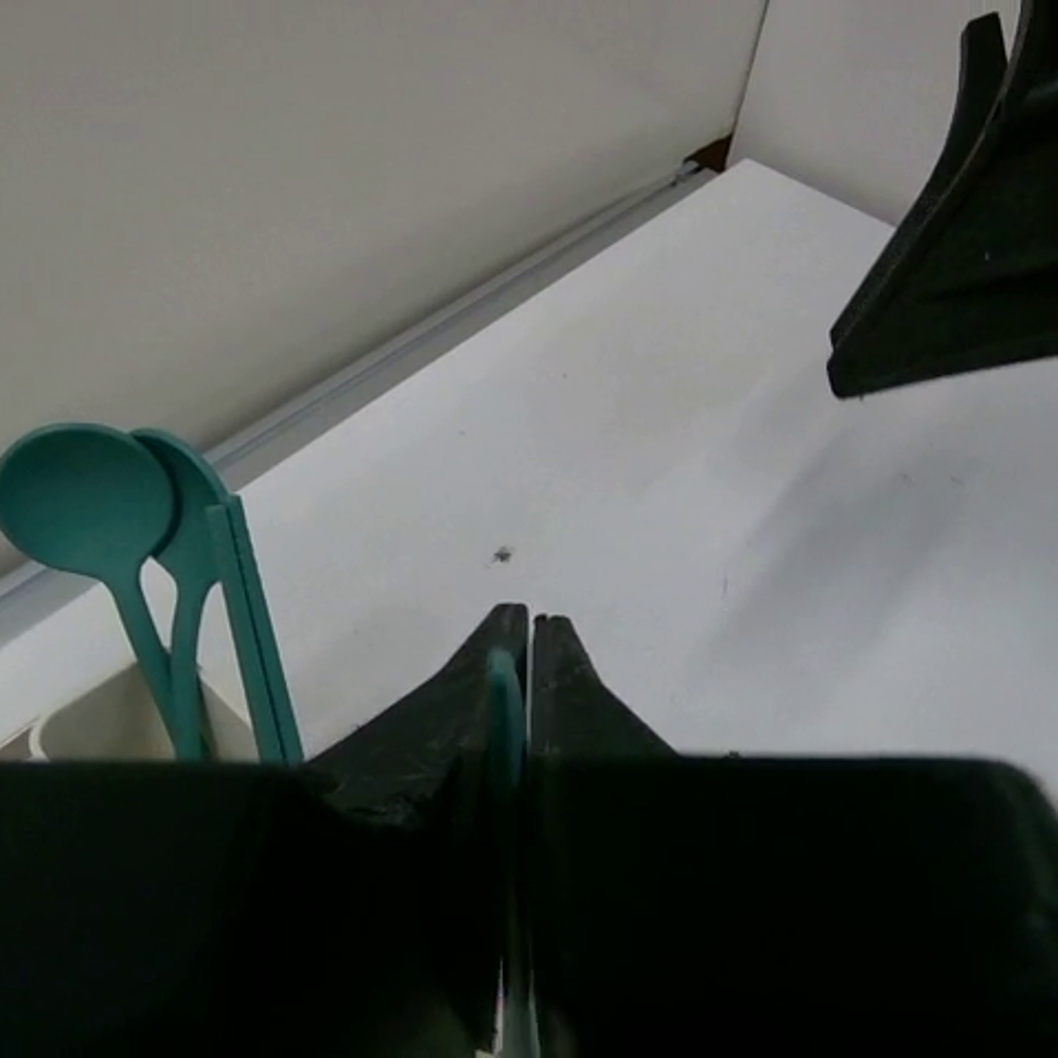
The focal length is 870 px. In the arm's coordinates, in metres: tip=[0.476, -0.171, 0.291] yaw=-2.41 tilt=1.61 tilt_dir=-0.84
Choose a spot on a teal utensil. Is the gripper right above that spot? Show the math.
Teal utensil: at (80, 497)
Where the gripper would land: (490, 1018)
Error right in the image ≈ -0.112 m
Error up in the image ≈ 0.064 m
Image right, in the arm's axes = (cos(yaw), sin(yaw)) = (cos(-2.41), sin(-2.41)) = (-0.744, -0.668)
Image up, in the arm's axes = (-sin(yaw), cos(yaw)) = (0.668, -0.744)
Move = error right · image right + error up · image up = -0.112 · (-0.744, -0.668) + 0.064 · (0.668, -0.744) = (0.126, 0.027) m
Goal = tip + move = (0.476, -0.171) + (0.126, 0.027) = (0.602, -0.144) m
Distance to move = √(0.126² + 0.027²) = 0.129 m
Lined up (within 0.02 m)? 0.129 ≥ 0.02, so no
